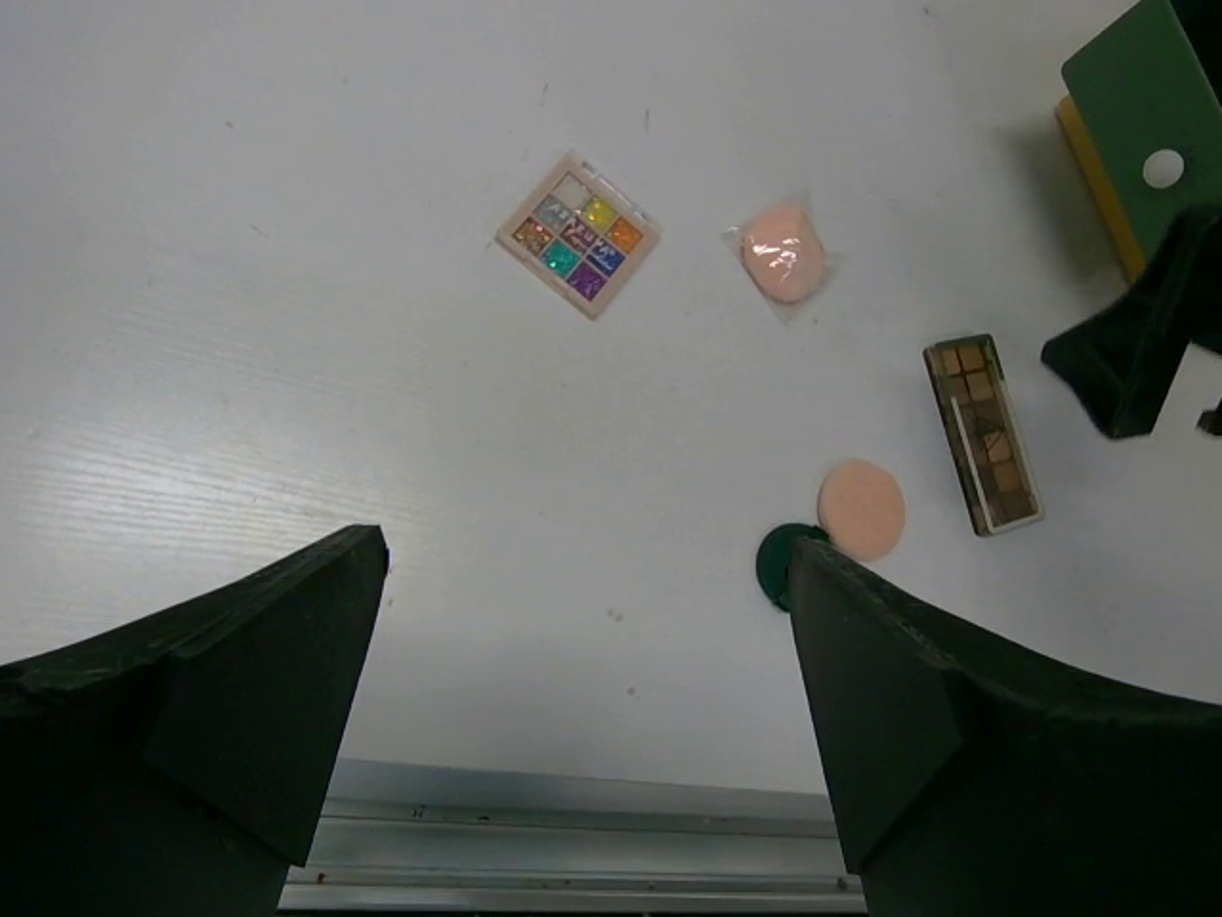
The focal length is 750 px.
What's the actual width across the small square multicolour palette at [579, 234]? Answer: about 72 millimeters
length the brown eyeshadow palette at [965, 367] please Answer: about 128 millimeters
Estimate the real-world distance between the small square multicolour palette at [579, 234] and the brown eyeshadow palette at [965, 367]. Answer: about 271 millimeters
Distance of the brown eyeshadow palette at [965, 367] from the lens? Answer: about 496 millimeters
